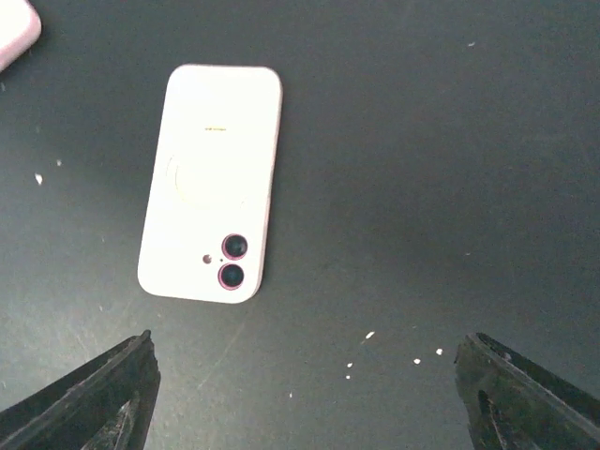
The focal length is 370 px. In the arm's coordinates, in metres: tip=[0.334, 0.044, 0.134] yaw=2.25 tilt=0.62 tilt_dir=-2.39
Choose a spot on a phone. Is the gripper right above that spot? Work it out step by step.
Phone: pixel (209, 202)
Going straight down, the gripper lands at: (316, 317)
Gap right in the image ≈ -0.065 m
Gap up in the image ≈ 0.069 m
Image right, in the arm's axes = (cos(yaw), sin(yaw)) = (cos(2.25), sin(2.25)) = (-0.628, 0.778)
Image up, in the arm's axes = (-sin(yaw), cos(yaw)) = (-0.778, -0.628)
Move = gap right × image right + gap up × image up = -0.065 × (-0.628, 0.778) + 0.069 × (-0.778, -0.628) = (-0.013, -0.094) m
Goal = tip + move = (0.334, 0.044) + (-0.013, -0.094) = (0.321, -0.050) m
Length of the move = √((-0.013)² + (-0.094)²) = 0.095 m
Lined up (within 0.02 m)? 0.095 ≥ 0.02, so no
